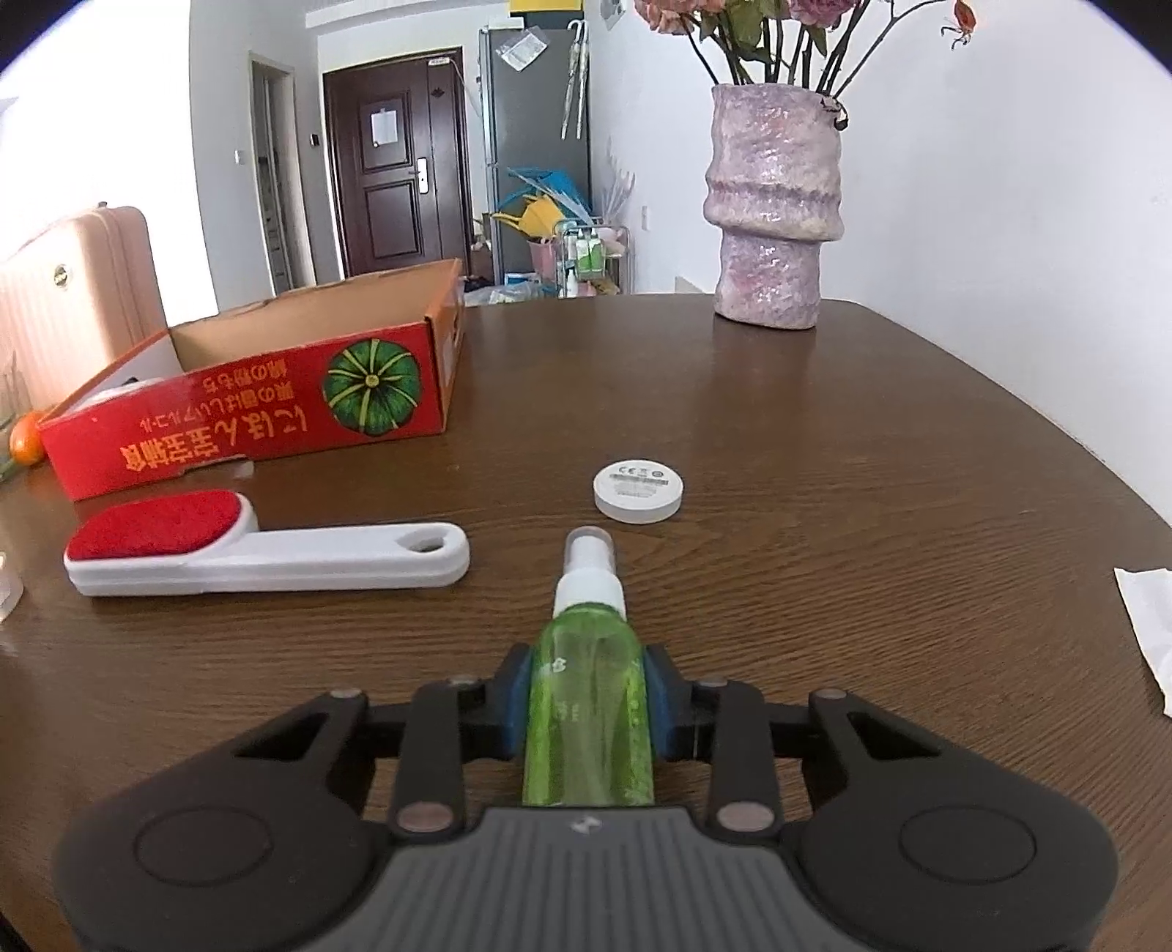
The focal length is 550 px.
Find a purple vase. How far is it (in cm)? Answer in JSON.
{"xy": [773, 213], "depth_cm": 39.9}
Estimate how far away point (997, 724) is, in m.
0.141
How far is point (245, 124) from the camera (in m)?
2.032
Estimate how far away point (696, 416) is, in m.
0.321
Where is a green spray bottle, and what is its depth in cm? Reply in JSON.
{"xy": [590, 696], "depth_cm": 11.0}
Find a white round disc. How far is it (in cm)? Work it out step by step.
Pixel: (639, 491)
Edge pixels: (593, 492), (683, 492)
Size in pixels = 683 - 593 = 90 px
True size ≈ 4.0 cm
Depth = focal length × true size / size in pixels = 550 × 4.0 / 90 = 24.4 cm
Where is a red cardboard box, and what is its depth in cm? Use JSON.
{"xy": [264, 411], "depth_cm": 27.6}
